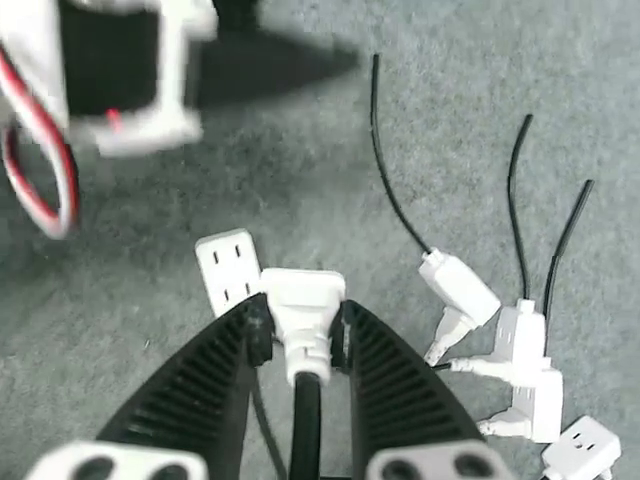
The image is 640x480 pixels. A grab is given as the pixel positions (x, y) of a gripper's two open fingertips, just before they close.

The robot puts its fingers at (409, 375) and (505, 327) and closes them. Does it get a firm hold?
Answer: No

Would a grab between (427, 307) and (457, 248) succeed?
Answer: Yes

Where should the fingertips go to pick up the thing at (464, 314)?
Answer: [[419, 305], [457, 243]]

